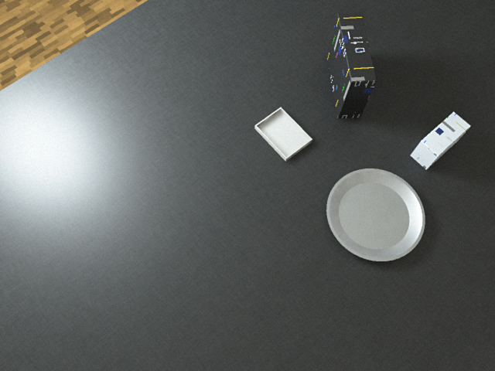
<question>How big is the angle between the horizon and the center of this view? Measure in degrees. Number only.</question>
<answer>67</answer>
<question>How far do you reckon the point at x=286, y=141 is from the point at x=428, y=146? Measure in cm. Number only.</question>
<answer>22.6</answer>
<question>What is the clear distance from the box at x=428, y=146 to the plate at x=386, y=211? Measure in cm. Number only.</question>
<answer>4.8</answer>
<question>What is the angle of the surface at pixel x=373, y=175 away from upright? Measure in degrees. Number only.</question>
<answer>60</answer>
